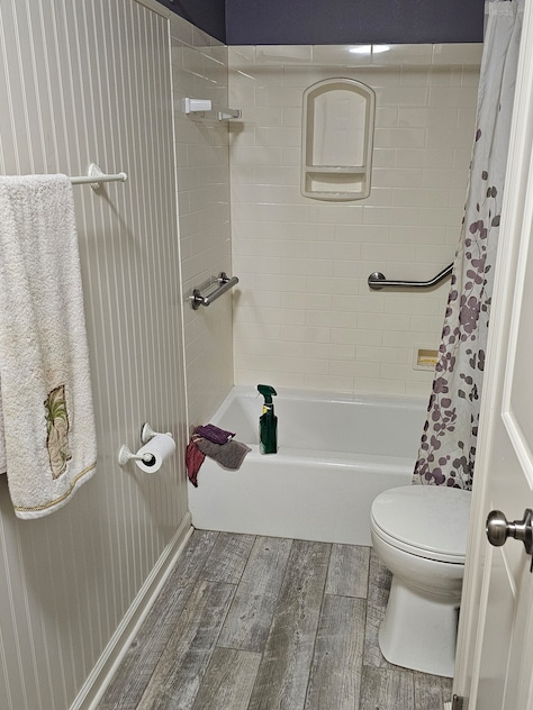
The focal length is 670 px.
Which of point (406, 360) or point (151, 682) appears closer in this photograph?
point (151, 682)

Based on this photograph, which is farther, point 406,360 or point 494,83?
point 406,360

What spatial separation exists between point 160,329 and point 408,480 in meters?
1.11

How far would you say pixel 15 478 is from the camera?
1.34 meters

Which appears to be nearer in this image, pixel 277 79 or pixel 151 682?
pixel 151 682

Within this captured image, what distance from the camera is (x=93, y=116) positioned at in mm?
1767

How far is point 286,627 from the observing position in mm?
2229

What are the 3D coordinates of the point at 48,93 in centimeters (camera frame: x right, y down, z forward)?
(-49, -59, 154)

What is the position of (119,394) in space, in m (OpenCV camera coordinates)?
(-0.43, 0.12, 2.00)

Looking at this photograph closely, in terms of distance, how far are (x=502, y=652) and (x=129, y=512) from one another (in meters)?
1.25

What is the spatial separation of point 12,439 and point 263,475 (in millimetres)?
1487

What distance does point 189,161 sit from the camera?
102 inches

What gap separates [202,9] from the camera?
2666mm

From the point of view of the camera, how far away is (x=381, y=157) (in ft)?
9.87

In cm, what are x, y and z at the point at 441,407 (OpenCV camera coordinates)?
(65, 19, 248)

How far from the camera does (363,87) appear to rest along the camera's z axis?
2.94 m

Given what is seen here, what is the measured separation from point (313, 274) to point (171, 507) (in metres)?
1.31

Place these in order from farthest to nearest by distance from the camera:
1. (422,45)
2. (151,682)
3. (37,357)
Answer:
1. (422,45)
2. (151,682)
3. (37,357)

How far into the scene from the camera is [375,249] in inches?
123

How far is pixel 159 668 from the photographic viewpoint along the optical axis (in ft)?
6.73

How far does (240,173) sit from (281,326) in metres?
0.76

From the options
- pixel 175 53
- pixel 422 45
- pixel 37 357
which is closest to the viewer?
pixel 37 357

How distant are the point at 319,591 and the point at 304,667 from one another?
0.38 meters
